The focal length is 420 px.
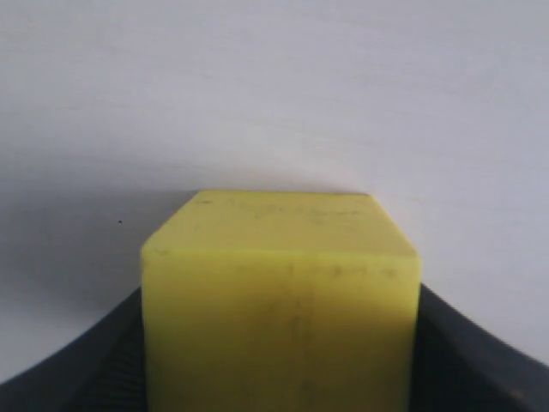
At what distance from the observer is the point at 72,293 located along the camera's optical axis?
0.548 feet

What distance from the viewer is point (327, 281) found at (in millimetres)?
86

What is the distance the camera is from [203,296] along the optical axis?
0.287ft

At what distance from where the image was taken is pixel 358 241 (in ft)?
0.307

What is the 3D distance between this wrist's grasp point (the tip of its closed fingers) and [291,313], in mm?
32

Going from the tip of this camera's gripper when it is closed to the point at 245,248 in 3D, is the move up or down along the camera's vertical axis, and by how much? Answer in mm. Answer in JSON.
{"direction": "up", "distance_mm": 22}

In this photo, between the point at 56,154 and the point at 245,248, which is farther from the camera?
the point at 56,154

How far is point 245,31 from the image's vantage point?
0.466 feet

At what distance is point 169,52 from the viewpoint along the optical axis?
146 millimetres

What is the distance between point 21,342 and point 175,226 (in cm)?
11.9

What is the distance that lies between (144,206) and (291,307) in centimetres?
8.9

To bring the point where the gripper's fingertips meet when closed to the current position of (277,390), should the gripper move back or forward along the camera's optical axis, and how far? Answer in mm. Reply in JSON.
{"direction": "back", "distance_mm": 35}

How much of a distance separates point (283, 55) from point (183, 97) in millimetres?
38

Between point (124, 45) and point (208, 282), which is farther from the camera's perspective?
point (124, 45)

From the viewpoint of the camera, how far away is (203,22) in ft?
0.468

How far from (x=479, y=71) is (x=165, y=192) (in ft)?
0.377

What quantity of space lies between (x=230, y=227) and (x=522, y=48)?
110mm

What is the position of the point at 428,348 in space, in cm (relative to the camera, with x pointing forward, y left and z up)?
(8.5, -3.1, -3.1)

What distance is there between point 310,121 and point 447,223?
6.0 centimetres

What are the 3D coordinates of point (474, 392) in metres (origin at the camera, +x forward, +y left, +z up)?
(0.069, -0.033, -0.033)

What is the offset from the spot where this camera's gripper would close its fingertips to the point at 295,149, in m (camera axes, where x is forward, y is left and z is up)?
(0.028, -0.006, 0.048)

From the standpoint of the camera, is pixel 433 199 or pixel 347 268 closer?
pixel 347 268

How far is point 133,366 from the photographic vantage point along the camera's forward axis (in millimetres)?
86

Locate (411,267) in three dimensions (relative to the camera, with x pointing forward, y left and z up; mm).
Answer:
(85, -28, -15)

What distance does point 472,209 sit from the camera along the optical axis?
0.483 ft
